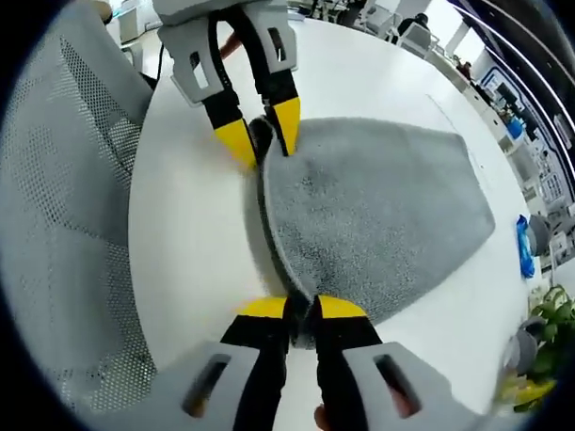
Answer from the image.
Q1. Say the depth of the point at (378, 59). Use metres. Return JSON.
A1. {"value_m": 0.349}

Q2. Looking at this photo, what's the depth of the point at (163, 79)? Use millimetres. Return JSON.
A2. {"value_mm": 182}

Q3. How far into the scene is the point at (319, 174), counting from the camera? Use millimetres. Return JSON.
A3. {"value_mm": 154}

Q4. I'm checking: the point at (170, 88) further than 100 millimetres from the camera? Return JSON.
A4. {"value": true}

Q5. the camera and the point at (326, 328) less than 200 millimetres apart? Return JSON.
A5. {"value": true}

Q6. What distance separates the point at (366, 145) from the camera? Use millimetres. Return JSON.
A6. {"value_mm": 177}

